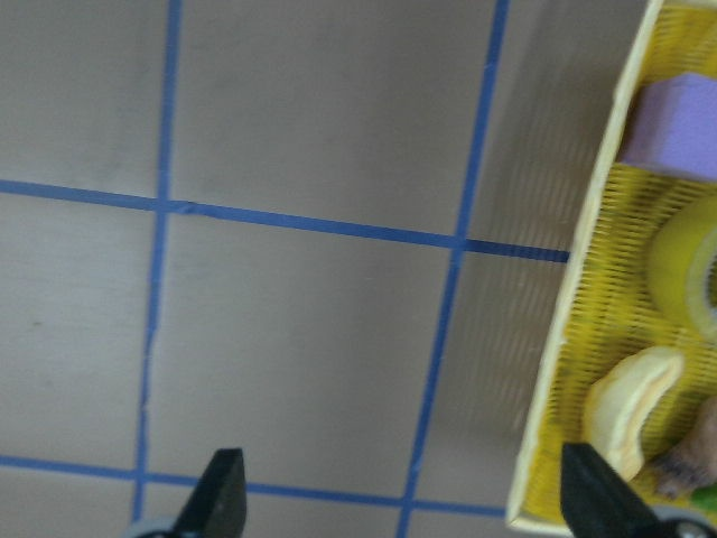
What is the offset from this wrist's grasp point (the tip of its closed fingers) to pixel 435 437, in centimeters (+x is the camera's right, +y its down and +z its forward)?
(5.1, 9.3, 30.0)

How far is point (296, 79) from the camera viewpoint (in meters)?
0.390

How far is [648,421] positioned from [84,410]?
48.9 cm

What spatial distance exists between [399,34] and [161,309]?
287 millimetres

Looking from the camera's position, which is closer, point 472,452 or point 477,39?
point 477,39

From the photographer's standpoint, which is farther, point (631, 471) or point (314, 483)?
point (314, 483)

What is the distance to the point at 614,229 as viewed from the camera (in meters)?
0.418

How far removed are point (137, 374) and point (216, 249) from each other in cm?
13.0

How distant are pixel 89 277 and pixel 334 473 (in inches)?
10.53

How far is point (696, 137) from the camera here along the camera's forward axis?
0.343 meters

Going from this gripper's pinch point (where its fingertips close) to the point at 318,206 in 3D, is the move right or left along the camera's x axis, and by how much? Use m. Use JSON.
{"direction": "left", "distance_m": 0.048}

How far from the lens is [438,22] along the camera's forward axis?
0.384m

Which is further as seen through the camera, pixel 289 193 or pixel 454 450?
pixel 454 450

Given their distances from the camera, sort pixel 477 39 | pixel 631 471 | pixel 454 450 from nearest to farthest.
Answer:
pixel 477 39 < pixel 631 471 < pixel 454 450

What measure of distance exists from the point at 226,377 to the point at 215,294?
73 mm

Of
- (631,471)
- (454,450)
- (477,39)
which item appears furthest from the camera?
(454,450)

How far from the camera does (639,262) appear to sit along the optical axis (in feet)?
1.395

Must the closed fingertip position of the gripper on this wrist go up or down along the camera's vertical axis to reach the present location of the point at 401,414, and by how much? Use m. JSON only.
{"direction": "down", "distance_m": 0.070}

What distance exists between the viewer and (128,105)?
0.390m

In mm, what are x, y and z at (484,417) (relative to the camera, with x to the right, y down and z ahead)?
(105, 134, 456)

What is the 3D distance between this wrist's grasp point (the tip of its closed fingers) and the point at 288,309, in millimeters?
280

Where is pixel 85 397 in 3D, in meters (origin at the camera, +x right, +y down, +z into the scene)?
(-0.238, 0.112, 0.440)

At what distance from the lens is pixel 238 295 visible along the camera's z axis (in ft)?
1.394

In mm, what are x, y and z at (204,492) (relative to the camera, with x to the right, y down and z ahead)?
(-37, 52, 119)

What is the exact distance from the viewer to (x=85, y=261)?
1.360 ft

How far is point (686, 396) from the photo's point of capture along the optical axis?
17.73 inches

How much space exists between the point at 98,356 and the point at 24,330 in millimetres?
63
